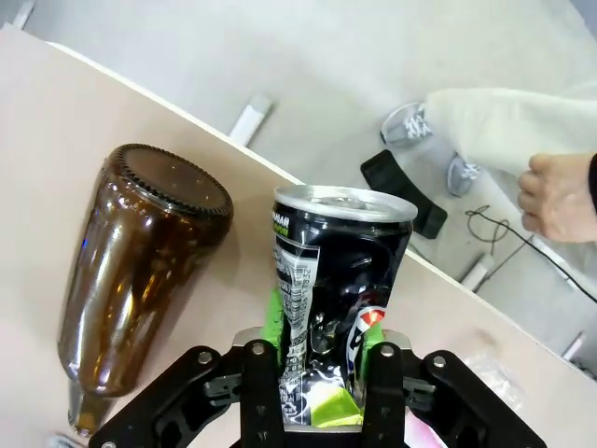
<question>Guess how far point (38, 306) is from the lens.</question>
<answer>17.2 centimetres</answer>
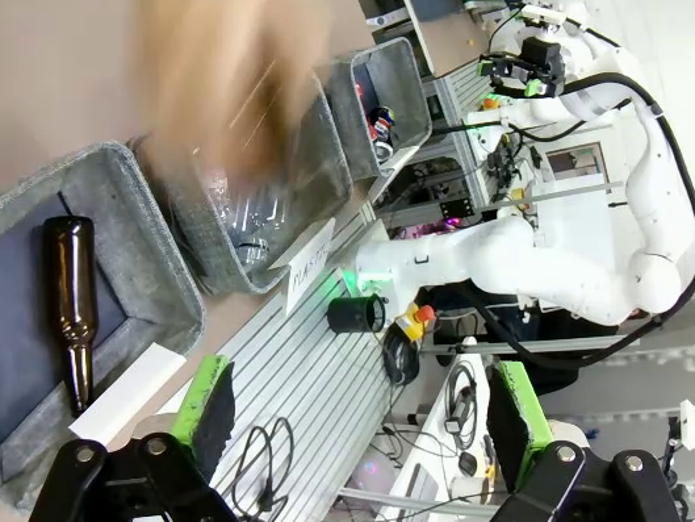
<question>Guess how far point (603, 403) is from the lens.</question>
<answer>288.7 centimetres</answer>
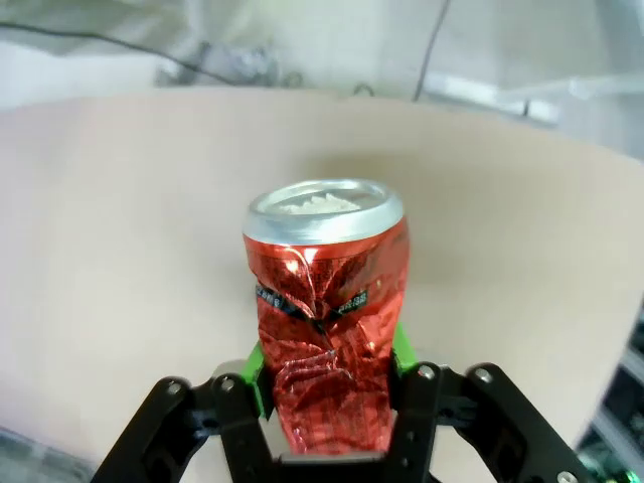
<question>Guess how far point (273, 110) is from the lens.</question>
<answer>17.8 centimetres</answer>
